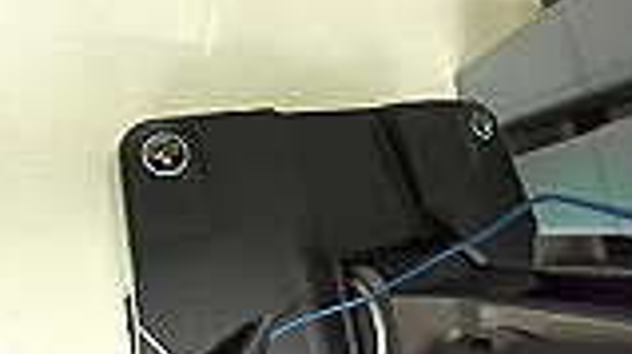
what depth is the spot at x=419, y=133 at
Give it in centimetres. 59.5
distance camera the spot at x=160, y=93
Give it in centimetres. 73.7
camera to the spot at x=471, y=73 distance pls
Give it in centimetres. 100.1
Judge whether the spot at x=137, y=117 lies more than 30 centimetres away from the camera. Yes.
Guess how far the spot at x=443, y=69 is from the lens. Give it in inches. 41.1
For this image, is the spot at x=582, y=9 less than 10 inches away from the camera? No.
